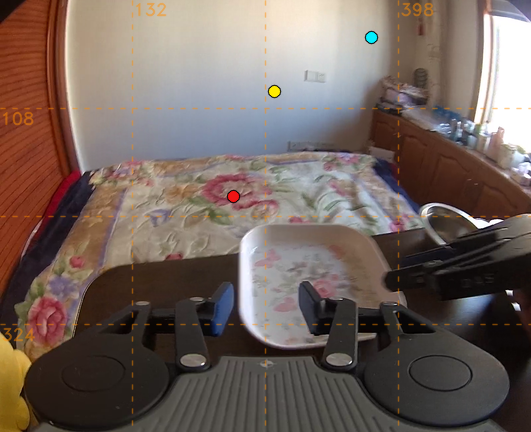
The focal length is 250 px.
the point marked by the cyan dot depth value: 1432 millimetres.
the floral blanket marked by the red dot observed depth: 874 millimetres.
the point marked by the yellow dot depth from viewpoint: 1632 millimetres.
